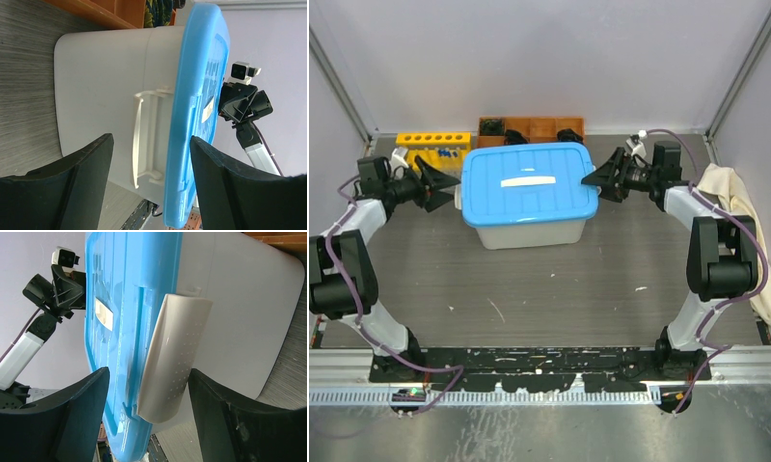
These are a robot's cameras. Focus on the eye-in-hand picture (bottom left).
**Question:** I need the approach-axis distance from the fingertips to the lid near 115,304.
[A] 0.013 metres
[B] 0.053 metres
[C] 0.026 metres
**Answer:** [B]

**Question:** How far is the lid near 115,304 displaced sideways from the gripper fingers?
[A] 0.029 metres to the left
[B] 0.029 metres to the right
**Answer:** [A]

